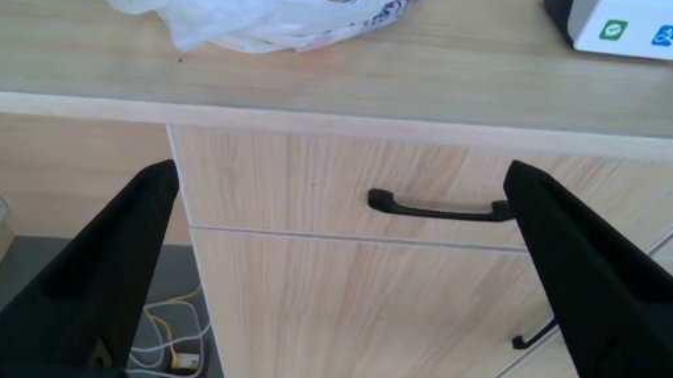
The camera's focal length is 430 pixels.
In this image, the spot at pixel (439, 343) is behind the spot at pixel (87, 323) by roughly 52.5 cm.
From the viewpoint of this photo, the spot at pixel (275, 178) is 33.3 cm away.
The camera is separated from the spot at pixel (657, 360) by 7.4 cm.
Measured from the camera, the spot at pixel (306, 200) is 35.6 cm away.
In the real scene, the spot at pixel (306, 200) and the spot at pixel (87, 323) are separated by 28.4 cm, point to point.
